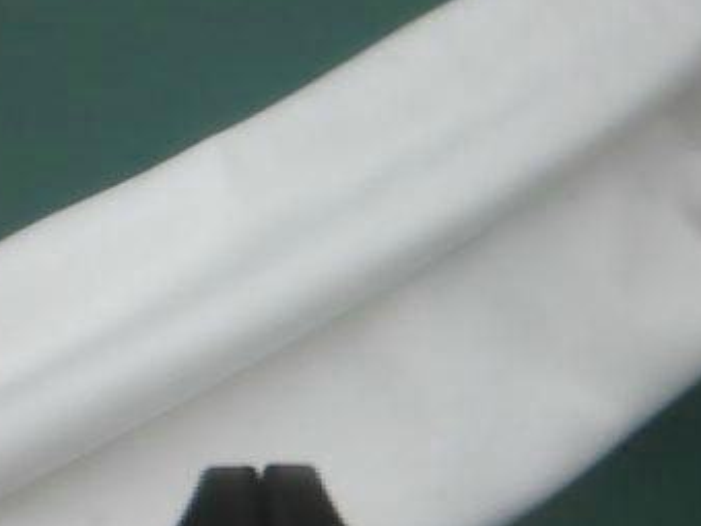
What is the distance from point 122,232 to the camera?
257 mm

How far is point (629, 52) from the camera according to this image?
30.5 cm

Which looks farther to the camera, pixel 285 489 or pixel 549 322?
pixel 549 322

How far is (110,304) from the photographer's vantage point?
9.72 inches

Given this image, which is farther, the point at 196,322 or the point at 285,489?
the point at 196,322

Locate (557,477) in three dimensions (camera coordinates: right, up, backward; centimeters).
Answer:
(5.4, -5.6, -27.3)

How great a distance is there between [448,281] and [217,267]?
2.60 inches

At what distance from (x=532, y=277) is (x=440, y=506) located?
69 mm

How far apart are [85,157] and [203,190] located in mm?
36

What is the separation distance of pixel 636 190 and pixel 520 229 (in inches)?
1.56

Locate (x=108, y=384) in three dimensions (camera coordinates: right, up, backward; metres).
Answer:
(-0.057, -0.029, -0.237)

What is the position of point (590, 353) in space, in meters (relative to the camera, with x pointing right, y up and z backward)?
(0.065, -0.025, -0.285)

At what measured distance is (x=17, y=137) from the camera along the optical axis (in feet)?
0.89

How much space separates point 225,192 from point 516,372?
0.300 ft

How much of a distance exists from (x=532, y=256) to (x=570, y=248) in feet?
0.04

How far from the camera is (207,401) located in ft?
0.84

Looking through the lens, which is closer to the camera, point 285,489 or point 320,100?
point 285,489

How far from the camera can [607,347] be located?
0.29 m

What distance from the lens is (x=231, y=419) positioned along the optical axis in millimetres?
255

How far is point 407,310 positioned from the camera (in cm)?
27.6

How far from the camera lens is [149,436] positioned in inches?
9.83
